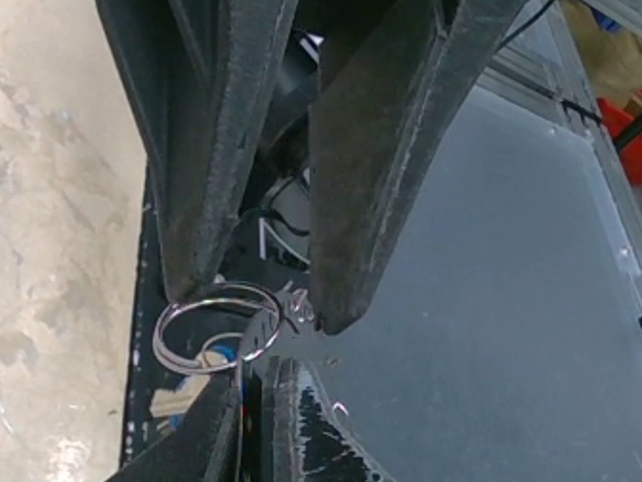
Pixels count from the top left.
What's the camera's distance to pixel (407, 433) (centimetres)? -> about 54.7 centimetres
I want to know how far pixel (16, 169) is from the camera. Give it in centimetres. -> about 49.9 centimetres
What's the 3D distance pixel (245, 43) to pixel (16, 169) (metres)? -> about 0.407 metres
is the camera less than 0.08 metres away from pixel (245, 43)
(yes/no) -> no
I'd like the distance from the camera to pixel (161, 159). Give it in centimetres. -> about 15.4 centimetres
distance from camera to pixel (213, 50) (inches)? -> about 5.7 inches
